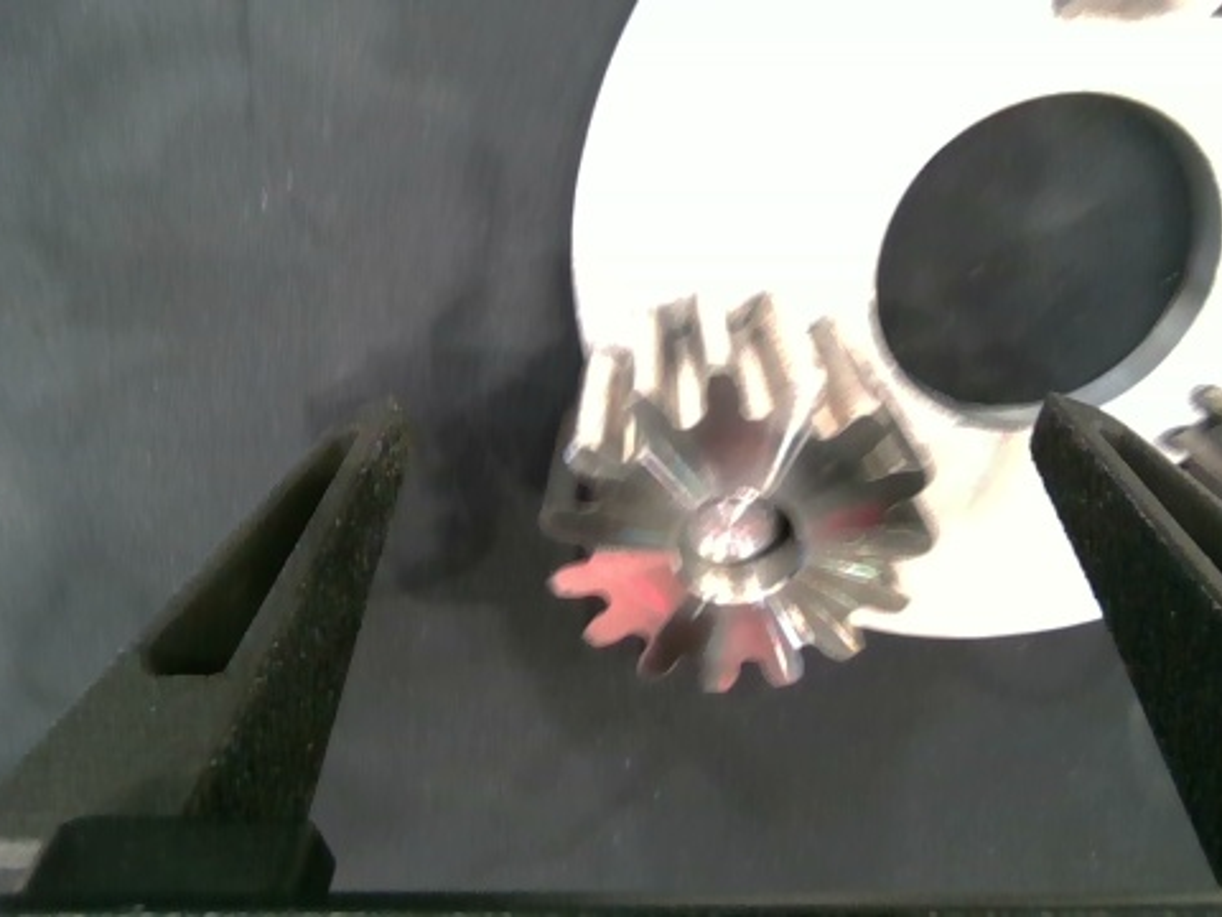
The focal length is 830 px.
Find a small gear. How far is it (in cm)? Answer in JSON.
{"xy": [739, 480], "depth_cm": 9.9}
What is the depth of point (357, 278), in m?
0.129
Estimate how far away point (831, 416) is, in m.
0.098
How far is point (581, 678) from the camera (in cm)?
17.1
